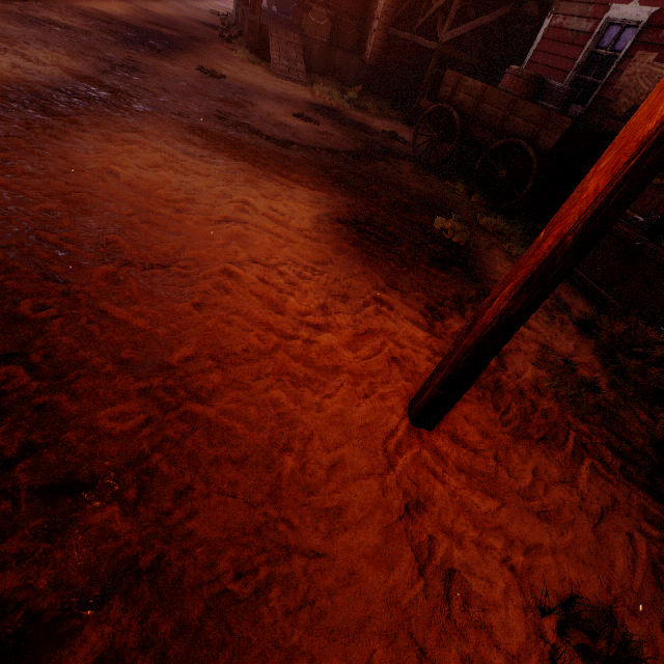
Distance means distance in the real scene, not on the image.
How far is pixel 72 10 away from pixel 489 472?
45.0ft

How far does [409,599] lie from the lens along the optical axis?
1.51 meters

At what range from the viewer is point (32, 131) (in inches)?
142

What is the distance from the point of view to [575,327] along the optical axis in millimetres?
3861

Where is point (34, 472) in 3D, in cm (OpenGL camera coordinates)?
(-133, -63, -148)

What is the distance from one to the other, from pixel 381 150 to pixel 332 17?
7.40 metres

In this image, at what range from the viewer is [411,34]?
10102mm

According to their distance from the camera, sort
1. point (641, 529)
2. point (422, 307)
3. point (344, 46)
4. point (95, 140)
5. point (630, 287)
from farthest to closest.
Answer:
point (344, 46) > point (630, 287) > point (95, 140) > point (422, 307) > point (641, 529)

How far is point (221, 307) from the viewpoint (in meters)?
2.53

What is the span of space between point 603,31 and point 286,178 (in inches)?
288

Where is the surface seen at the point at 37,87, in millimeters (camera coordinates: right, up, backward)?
(-4007, 3329, -4523)

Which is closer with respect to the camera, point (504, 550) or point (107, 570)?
point (107, 570)

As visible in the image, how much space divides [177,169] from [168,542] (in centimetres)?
393

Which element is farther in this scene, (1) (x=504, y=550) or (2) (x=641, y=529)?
(2) (x=641, y=529)

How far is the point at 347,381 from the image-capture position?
7.59 feet

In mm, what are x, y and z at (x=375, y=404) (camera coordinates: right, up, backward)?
(291, -488, -2246)

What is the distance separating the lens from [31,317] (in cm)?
201

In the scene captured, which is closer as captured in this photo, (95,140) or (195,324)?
(195,324)

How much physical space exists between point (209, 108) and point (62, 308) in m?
5.49

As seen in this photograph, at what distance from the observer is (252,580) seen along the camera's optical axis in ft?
4.63

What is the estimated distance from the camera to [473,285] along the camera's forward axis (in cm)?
391

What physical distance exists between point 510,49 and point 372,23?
4.75 m

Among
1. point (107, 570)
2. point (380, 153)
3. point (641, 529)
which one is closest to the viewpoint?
point (107, 570)
